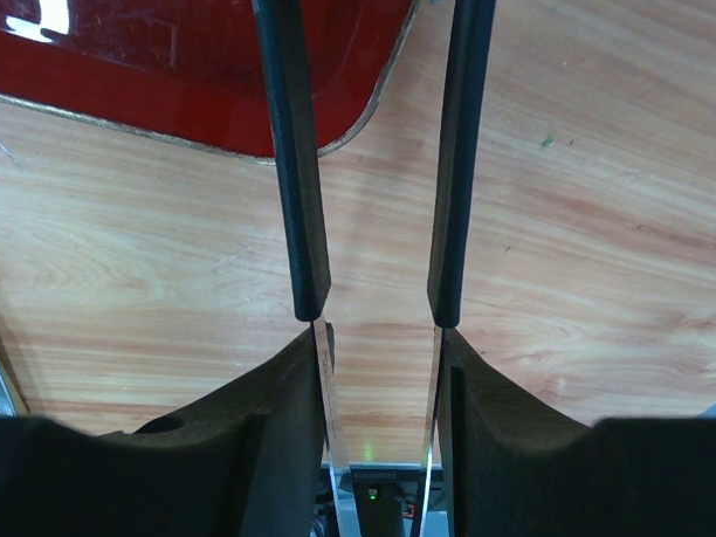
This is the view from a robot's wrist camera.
which farther the surface at <515, 133> vs the surface at <419, 36> = the surface at <515, 133>
the surface at <532, 130> depth from viewpoint = 0.171m
camera range to the surface at <576, 204> = 0.198m
camera range to the surface at <411, 142> = 0.172m
depth at the surface at <229, 114> = 0.150m
the surface at <644, 355> distance from viewpoint = 0.294m
distance from the surface at <576, 204> to the surface at <515, 133> = 0.048m
